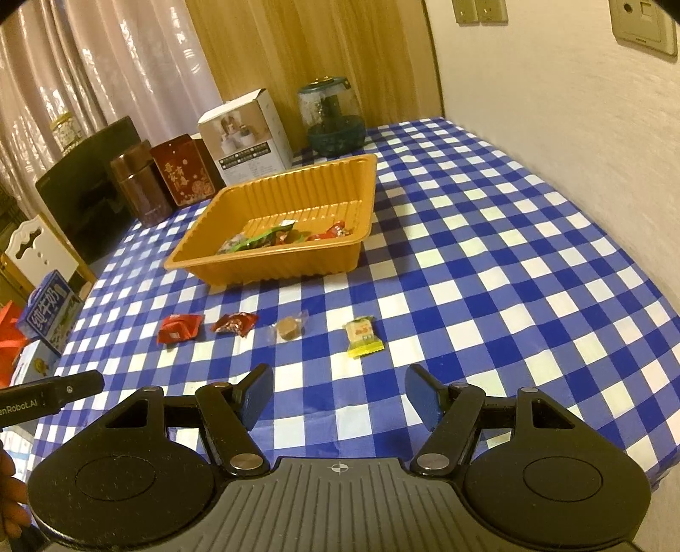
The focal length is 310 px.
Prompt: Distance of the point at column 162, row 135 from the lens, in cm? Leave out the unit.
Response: 131.7

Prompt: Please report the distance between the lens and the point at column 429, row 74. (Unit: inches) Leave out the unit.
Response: 24.3

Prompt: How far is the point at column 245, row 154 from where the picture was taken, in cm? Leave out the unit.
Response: 57.6

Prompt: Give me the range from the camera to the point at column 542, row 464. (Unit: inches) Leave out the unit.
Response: 1.9

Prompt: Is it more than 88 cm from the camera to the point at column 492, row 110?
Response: No.

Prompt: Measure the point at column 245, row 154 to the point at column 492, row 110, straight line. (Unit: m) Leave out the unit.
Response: 0.494

